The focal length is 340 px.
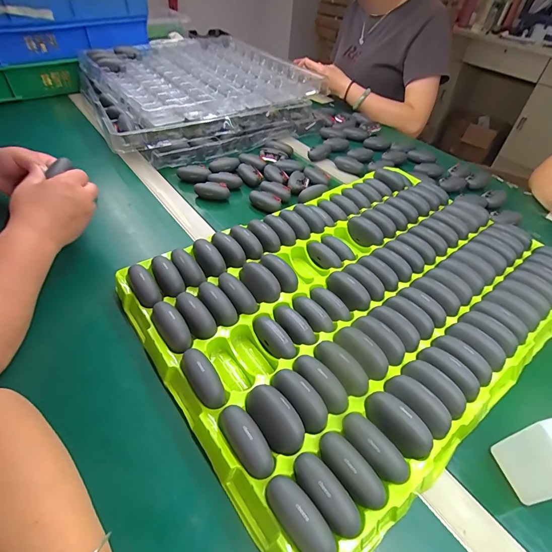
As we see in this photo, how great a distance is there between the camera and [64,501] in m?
0.250

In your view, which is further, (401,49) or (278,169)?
(401,49)

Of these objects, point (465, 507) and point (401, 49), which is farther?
point (401, 49)

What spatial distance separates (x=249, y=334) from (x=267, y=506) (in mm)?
179

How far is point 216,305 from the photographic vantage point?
40.3 centimetres

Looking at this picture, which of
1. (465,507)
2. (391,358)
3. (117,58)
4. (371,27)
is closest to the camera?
(465,507)

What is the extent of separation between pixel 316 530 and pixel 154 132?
2.223 ft

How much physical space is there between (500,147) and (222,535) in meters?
2.602

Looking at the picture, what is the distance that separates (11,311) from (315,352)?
32.4 cm

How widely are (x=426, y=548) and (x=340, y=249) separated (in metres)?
0.362

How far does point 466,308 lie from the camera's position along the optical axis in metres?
0.448

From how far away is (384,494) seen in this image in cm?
27.8

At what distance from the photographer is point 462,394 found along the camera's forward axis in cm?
34.8

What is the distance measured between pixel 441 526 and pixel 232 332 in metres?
0.271

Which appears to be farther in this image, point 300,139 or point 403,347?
point 300,139

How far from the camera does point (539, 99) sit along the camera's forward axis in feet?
6.167

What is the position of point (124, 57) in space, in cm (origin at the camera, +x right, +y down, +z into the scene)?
(-36.7, -52.9, 81.4)

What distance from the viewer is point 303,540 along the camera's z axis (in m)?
0.252

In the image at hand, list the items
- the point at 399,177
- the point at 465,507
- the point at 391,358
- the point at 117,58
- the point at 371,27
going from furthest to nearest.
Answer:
the point at 371,27 → the point at 117,58 → the point at 399,177 → the point at 391,358 → the point at 465,507

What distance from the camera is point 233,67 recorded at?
0.826 m

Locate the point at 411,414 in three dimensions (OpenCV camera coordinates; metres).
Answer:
(0.127, 0.130, 0.316)

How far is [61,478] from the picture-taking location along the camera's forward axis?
26.0 centimetres

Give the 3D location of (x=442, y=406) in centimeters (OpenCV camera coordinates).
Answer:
(16.6, 12.9, 33.5)
